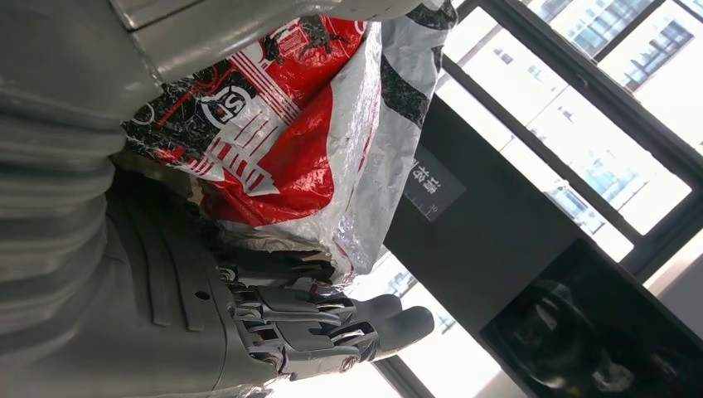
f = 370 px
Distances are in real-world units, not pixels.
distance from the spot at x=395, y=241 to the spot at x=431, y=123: 150 mm
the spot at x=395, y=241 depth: 452 mm
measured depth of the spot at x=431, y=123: 453 mm
